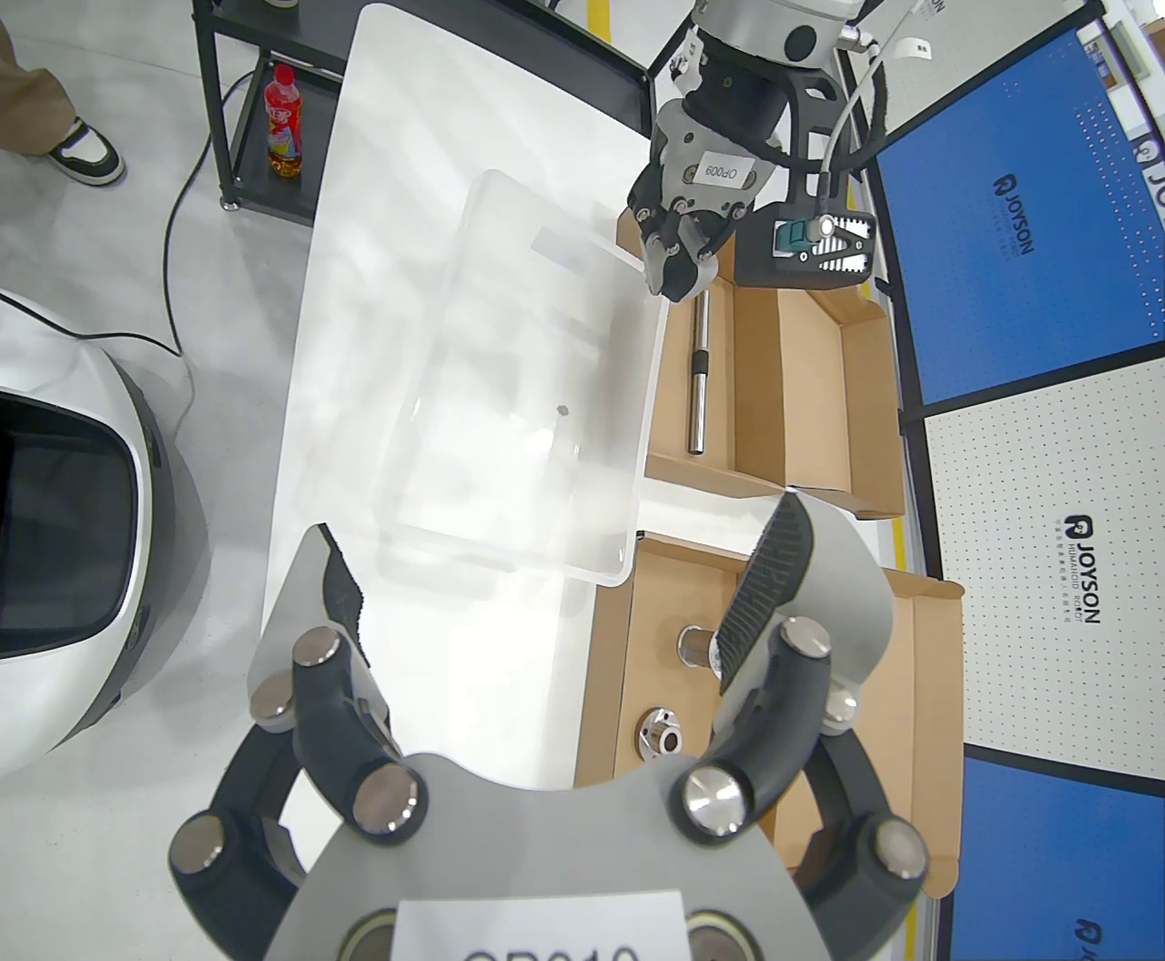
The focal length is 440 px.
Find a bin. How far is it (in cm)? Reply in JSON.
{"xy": [508, 410], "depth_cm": 41.0}
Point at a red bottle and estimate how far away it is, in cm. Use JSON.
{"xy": [282, 118], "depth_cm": 76.3}
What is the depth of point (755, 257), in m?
0.229
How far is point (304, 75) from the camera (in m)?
0.840
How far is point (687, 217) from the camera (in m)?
0.295
